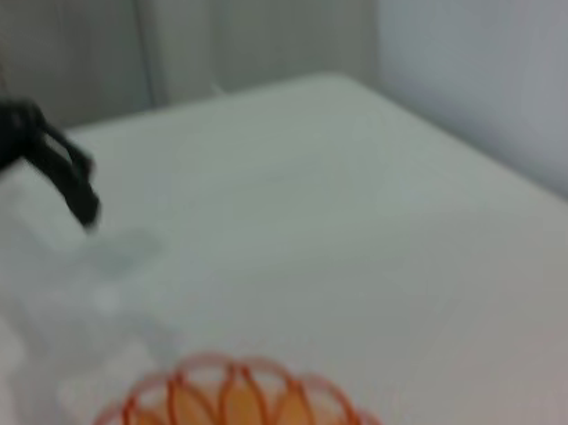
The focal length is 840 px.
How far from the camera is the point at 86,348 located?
1.678 ft

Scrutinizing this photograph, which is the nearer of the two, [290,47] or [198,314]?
[198,314]

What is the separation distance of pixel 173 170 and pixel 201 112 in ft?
0.42

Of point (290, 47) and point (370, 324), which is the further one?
point (290, 47)

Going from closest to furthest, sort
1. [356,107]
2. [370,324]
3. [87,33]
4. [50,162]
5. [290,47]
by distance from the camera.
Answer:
[50,162] → [370,324] → [356,107] → [290,47] → [87,33]

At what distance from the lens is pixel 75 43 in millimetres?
2016

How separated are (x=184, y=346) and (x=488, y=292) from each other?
0.20 m

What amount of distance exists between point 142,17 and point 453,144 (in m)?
1.45

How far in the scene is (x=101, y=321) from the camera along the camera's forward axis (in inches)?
21.05

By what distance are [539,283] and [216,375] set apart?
222 mm

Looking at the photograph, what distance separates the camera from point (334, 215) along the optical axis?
25.20 inches

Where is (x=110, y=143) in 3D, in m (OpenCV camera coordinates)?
(-0.161, -0.064, 0.770)

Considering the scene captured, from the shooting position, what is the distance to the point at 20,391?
48.1cm

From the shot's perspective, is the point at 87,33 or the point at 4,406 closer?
the point at 4,406

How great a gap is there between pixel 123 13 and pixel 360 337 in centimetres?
166.8

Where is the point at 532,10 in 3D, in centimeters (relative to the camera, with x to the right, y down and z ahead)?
(19.2, -15.7, 66.0)

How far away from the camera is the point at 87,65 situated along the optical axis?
6.741ft

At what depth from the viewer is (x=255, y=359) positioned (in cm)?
49.6

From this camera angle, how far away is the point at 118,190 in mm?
687

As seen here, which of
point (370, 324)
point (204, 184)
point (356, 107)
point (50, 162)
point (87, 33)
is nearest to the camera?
point (50, 162)

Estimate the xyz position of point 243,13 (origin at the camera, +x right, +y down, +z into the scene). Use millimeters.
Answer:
(-73, -358, 1493)

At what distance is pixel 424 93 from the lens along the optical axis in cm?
83.0

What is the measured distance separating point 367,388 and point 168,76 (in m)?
1.61
